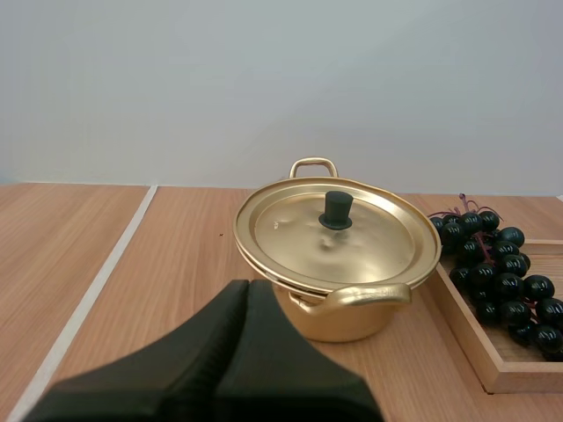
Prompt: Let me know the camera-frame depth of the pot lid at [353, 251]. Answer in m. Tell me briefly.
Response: 0.26 m or so.

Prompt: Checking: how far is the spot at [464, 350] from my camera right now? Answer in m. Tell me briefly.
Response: Roughly 0.27 m.

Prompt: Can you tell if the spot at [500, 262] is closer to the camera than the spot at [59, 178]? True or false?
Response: true

